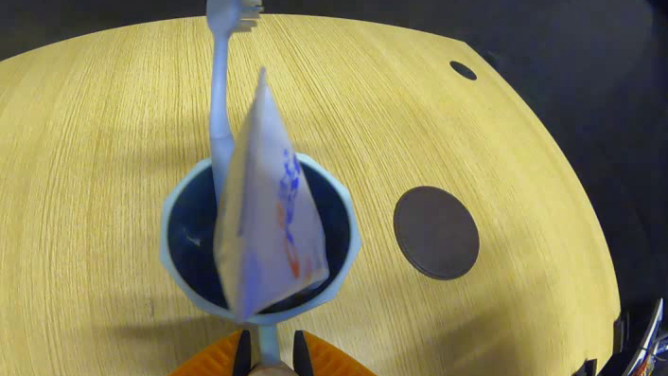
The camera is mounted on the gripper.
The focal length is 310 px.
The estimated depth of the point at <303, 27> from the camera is 40.2 cm.
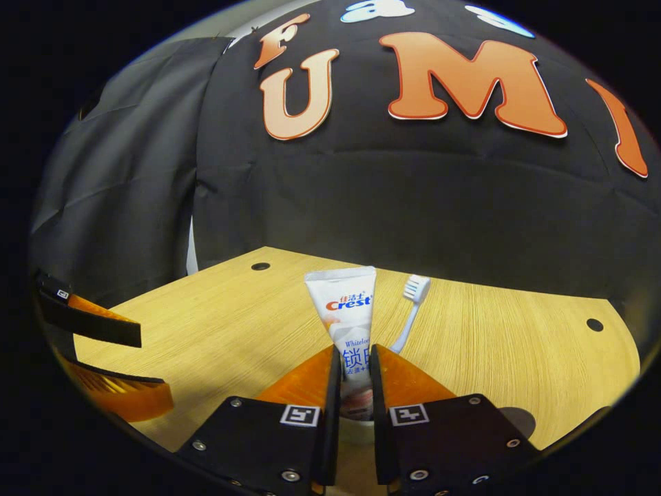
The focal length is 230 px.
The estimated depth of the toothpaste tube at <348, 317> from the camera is 12.6 cm.
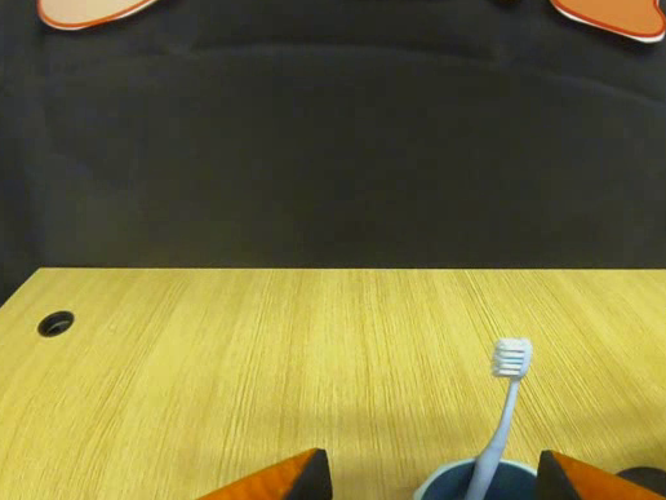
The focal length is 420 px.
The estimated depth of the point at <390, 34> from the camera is 38.4 cm.
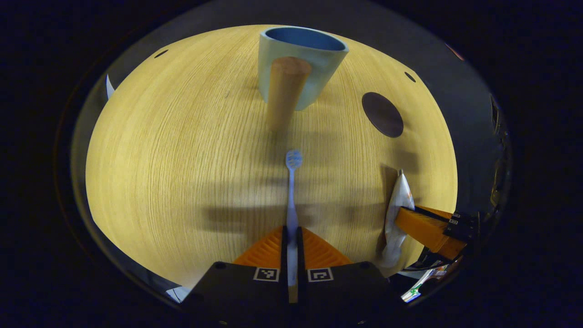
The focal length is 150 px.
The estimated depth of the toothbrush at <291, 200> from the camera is 14.8 cm.
